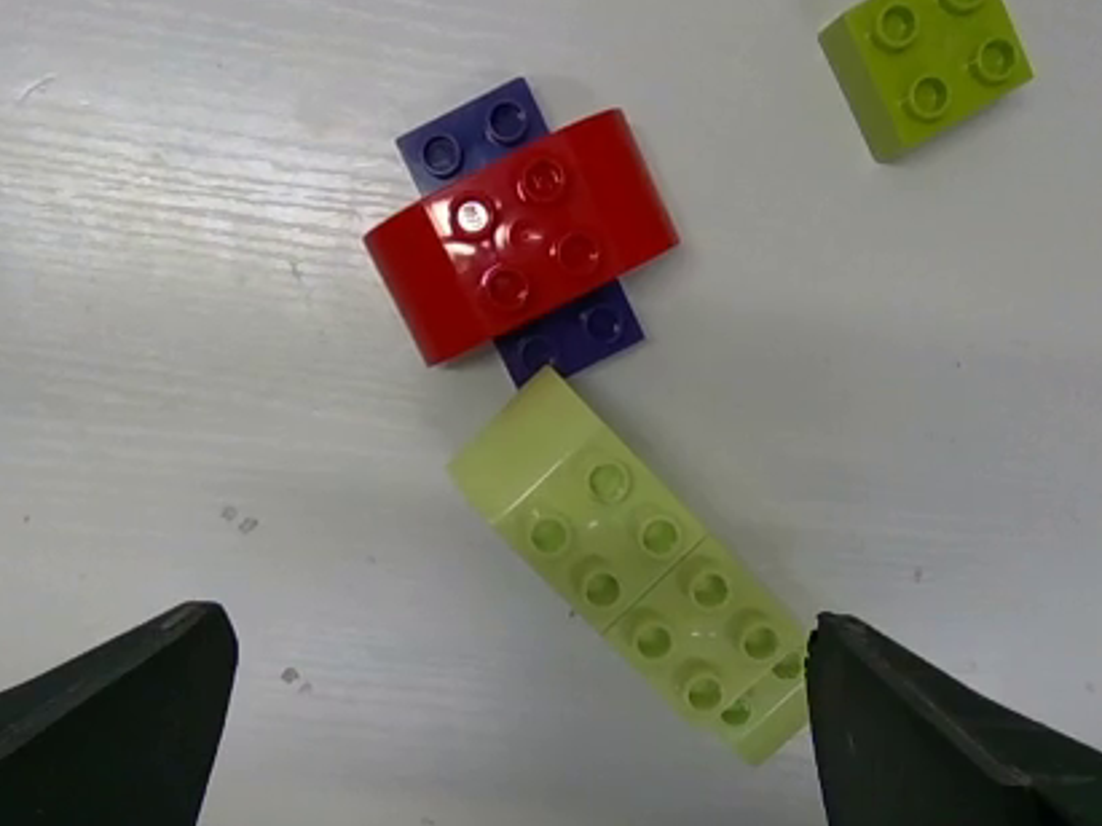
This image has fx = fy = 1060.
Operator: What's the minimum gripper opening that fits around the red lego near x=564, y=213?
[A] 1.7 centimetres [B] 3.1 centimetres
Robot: B
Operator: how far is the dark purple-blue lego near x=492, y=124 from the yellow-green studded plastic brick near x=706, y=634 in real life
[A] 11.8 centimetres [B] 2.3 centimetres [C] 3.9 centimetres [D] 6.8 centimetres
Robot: A
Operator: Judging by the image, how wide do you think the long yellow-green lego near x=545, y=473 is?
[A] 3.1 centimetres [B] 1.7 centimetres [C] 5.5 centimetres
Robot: A
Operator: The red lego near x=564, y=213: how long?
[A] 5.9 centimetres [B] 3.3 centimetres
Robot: A
